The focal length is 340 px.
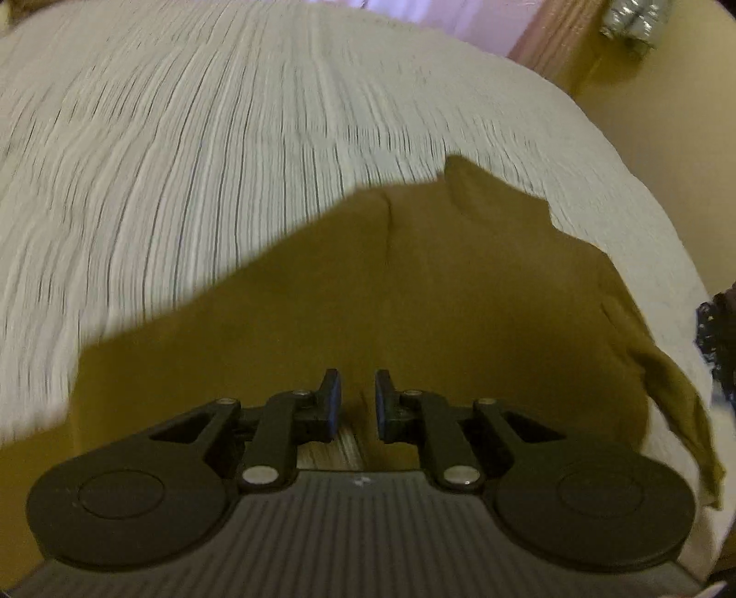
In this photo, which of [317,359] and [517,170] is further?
[517,170]

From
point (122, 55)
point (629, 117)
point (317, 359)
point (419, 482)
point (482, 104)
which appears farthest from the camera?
point (629, 117)

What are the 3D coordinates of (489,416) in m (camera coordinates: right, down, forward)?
(0.033, 0.032, 0.084)

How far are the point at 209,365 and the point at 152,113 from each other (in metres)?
0.236

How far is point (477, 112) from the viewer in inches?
17.57

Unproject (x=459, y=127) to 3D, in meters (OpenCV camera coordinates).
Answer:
(0.117, -0.215, 0.383)

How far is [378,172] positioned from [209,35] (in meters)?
0.365

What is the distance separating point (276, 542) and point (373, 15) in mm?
959

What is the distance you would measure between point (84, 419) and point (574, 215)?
1.686ft

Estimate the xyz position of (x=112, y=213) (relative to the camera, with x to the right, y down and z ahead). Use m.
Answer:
(-0.161, -0.053, 0.167)

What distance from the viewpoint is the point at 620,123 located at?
1.406 meters

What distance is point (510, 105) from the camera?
1.797ft

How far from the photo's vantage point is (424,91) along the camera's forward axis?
0.419 metres

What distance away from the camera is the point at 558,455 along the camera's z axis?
0.199 feet

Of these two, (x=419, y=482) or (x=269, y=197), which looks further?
(x=269, y=197)

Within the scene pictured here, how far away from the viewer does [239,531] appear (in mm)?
44

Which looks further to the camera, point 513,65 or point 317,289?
point 513,65

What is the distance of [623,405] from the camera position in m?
0.226

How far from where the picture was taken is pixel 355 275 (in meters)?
0.211

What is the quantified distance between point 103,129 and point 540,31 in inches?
75.33

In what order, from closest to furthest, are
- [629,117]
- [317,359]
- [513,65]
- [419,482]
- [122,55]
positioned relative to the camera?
[419,482], [317,359], [122,55], [513,65], [629,117]

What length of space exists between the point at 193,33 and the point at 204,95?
22.7 cm

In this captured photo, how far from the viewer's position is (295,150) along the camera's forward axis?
0.831 feet
